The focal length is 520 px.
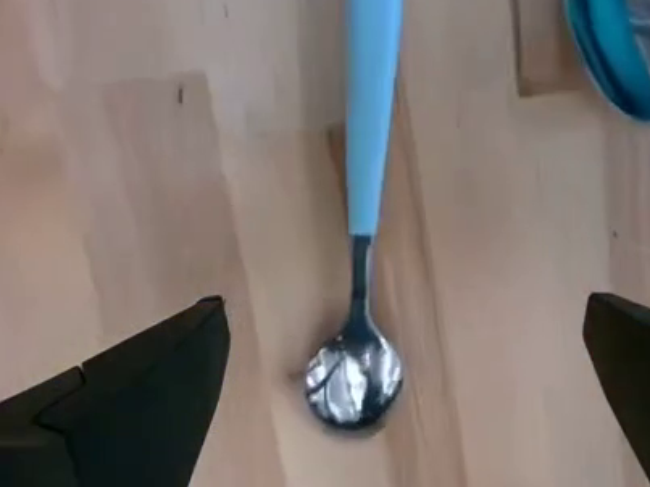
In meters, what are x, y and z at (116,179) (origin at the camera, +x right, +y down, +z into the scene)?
(-0.058, -0.018, 0.153)

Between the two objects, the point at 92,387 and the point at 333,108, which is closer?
the point at 92,387

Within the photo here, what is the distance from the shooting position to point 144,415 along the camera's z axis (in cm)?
7.7

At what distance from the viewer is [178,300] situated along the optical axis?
0.523 ft

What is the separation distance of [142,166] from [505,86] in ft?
0.348

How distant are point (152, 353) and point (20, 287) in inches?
3.88

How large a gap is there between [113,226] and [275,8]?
0.249 ft

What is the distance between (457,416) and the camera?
0.168 meters

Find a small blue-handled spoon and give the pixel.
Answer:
[362,208]

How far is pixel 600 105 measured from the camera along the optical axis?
14.9cm

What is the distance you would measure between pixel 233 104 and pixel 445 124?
2.39 inches

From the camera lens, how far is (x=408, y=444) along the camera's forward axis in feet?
0.556

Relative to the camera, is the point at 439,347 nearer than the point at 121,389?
No

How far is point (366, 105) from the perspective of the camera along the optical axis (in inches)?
5.68

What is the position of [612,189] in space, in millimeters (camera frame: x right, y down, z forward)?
(88, -17, 154)

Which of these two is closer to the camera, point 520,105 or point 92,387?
point 92,387

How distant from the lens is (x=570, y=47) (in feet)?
0.480

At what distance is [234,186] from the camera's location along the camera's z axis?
0.153 metres
